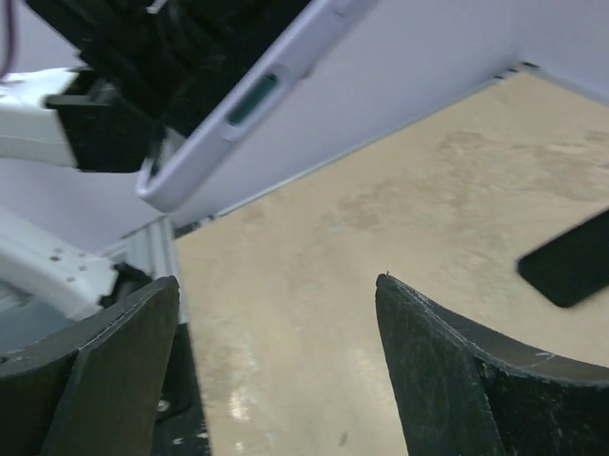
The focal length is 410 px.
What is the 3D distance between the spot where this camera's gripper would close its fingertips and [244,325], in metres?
0.426

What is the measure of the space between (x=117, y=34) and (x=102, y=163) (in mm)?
93

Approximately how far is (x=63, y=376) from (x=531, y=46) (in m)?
0.910

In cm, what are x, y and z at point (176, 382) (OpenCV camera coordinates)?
(-16.4, 19.8, 51.6)

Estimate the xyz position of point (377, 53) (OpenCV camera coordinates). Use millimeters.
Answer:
(123, -298, 717)

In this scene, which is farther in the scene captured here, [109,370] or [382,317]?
[382,317]

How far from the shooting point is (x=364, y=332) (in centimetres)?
49.7

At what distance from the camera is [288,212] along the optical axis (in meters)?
0.688

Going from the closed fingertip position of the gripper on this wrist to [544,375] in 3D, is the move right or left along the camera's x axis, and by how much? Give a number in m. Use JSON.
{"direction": "right", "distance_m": 0.049}

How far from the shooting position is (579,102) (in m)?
0.668

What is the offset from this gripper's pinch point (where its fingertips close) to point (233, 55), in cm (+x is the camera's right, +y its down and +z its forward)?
(-2.1, -10.7, 4.0)

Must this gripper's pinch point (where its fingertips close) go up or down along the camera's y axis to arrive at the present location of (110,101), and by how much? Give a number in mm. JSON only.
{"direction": "up", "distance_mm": 110}

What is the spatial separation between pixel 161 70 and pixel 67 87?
7.6 centimetres

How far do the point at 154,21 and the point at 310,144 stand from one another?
0.551 meters

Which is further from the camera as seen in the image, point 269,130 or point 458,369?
point 269,130

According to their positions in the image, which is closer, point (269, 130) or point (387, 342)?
point (387, 342)

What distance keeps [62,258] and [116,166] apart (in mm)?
186

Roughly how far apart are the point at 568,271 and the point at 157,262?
1.926 feet

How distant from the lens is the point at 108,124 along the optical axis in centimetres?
26.6

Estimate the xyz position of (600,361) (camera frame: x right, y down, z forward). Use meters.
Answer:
(0.281, 0.127, 0.405)

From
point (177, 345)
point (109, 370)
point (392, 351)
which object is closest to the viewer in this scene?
point (109, 370)

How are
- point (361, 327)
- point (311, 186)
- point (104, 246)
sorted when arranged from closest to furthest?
point (361, 327) < point (311, 186) < point (104, 246)

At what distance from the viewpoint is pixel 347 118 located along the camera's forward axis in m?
0.773

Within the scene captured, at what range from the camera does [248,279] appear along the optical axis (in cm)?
61.0

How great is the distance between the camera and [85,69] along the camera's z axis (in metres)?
0.282

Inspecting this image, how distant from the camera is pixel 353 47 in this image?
0.698 meters

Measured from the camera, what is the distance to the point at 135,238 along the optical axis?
75.5cm
